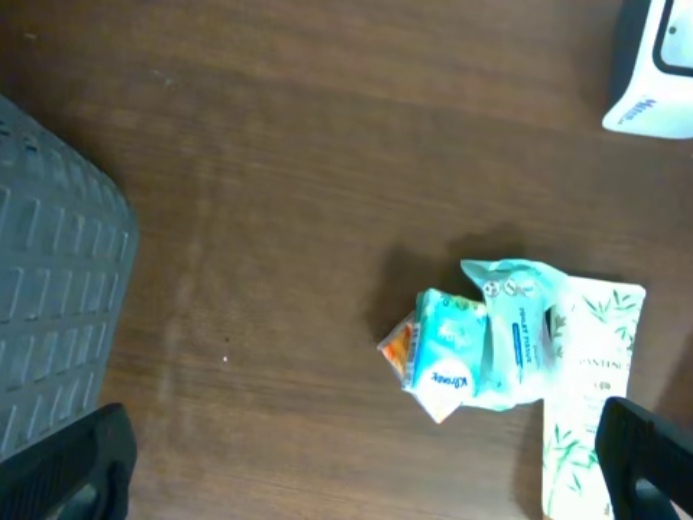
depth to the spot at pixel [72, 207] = 27.9 cm
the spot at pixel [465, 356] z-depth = 33.7 cm
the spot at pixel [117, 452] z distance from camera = 9.2 cm
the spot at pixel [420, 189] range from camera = 39.6 cm
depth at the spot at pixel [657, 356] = 37.9 cm
